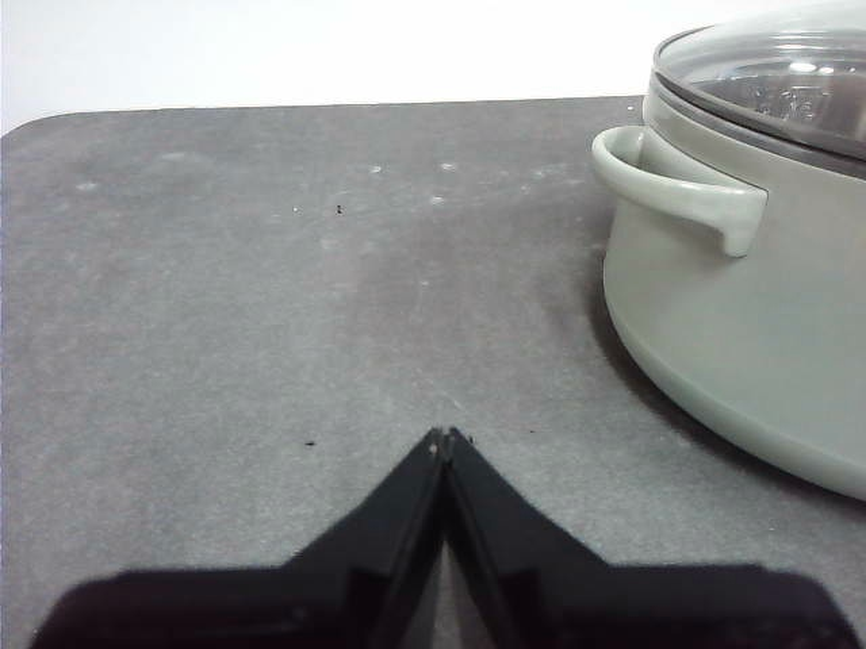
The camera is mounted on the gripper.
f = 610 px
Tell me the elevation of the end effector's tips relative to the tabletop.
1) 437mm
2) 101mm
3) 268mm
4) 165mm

2) 101mm

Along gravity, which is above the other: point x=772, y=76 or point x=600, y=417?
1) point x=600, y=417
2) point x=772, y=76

2) point x=772, y=76

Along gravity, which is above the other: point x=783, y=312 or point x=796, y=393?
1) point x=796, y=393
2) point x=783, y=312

2) point x=783, y=312

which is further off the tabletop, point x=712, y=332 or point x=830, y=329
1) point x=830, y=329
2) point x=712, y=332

1) point x=830, y=329

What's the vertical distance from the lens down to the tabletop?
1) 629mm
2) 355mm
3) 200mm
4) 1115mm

3) 200mm

